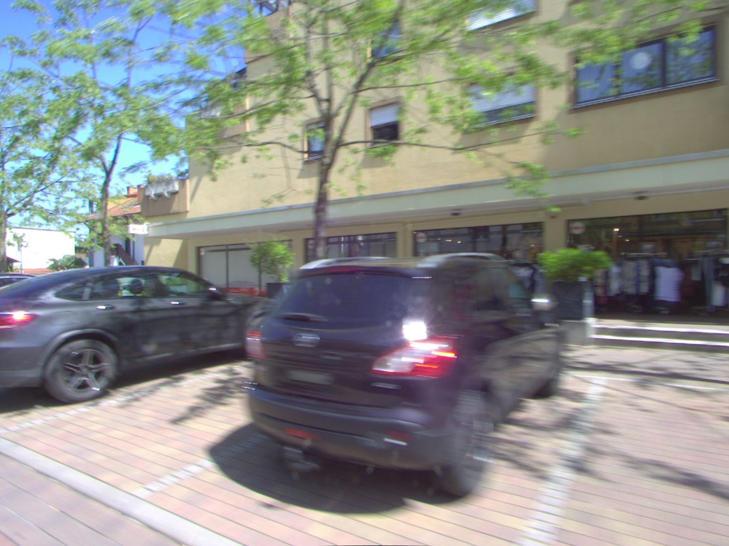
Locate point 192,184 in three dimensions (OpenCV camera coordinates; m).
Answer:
(-7.62, -3.80, 20.16)

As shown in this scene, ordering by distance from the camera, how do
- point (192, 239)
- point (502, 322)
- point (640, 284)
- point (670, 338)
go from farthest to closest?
point (192, 239) > point (640, 284) > point (670, 338) > point (502, 322)

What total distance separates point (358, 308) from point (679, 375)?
4.86 meters

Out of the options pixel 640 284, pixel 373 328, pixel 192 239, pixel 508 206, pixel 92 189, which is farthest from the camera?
pixel 192 239

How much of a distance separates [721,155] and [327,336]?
886 cm

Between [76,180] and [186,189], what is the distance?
14.6 feet

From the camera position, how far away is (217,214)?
1919 cm

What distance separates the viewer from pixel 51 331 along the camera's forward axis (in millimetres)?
5170

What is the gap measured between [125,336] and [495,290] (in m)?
4.73

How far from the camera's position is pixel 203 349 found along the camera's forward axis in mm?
6780

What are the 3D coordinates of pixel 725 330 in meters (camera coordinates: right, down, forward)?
(6.37, 0.98, 7.75)

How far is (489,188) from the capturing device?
34.3ft

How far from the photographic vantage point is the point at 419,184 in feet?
45.5

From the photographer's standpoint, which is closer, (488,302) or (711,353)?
(488,302)

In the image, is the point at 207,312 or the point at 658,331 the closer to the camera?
the point at 207,312

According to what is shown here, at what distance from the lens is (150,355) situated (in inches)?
239

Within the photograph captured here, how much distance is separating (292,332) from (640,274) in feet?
30.5

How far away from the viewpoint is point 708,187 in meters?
8.93

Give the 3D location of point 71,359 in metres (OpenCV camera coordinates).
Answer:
(-3.45, 0.99, 5.33)

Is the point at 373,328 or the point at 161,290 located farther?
the point at 161,290

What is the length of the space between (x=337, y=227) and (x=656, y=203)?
30.7 ft

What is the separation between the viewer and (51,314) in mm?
5204

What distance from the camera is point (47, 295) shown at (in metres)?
5.27
